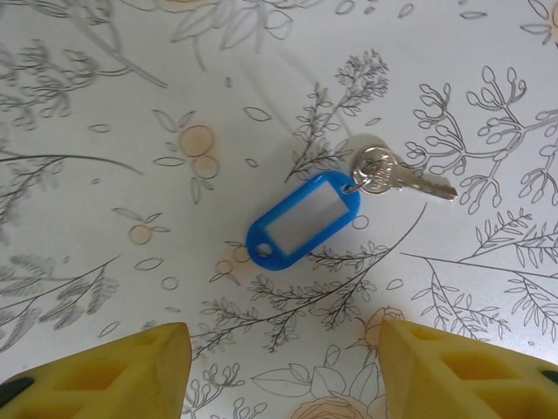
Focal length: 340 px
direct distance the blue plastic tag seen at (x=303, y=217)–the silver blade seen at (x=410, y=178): 1.7 in.
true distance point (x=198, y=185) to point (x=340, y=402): 4.4 in.
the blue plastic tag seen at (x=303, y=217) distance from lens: 5.1 in.
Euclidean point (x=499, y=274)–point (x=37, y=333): 7.6 in.
